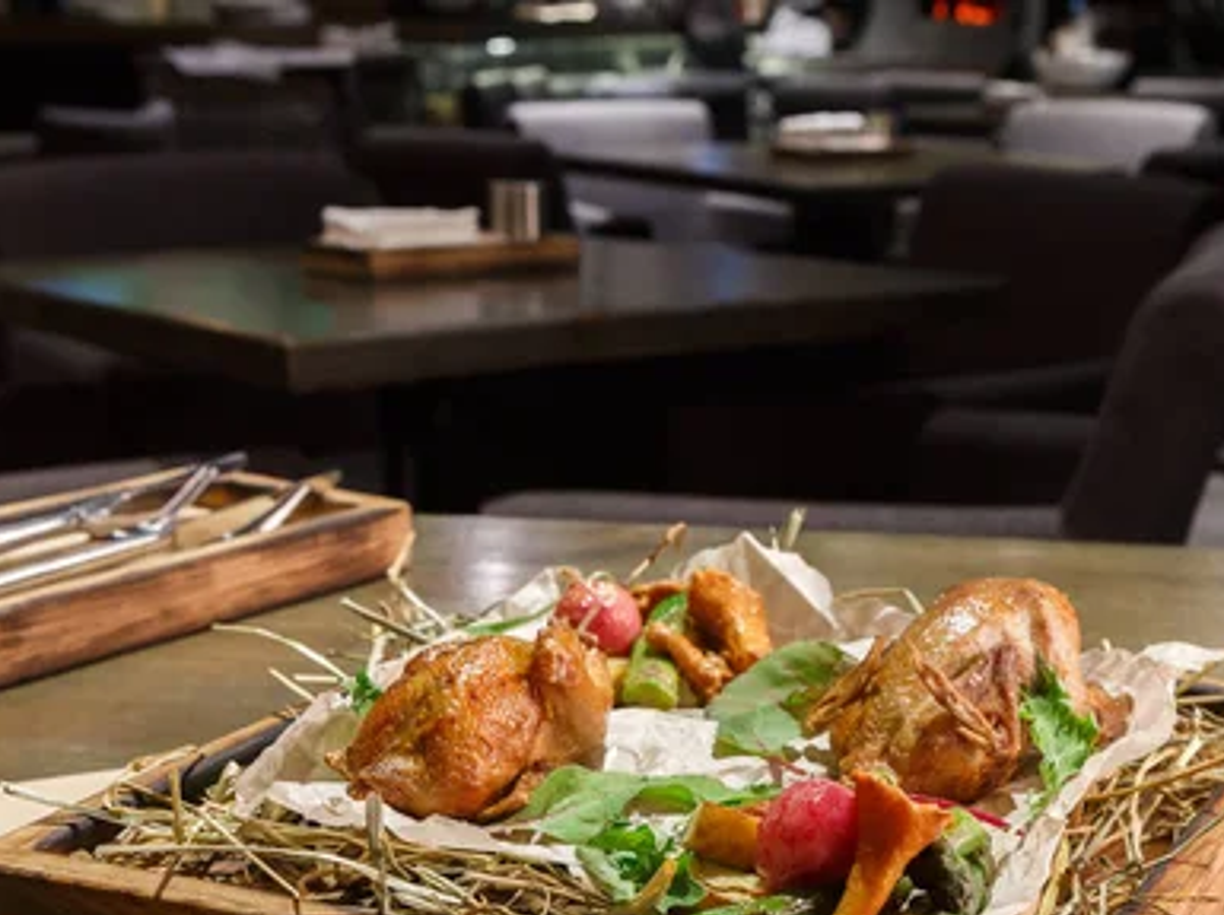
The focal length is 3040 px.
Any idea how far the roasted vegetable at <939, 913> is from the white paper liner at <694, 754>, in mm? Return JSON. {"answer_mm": 165}
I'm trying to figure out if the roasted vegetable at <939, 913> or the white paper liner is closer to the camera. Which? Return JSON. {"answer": "roasted vegetable"}
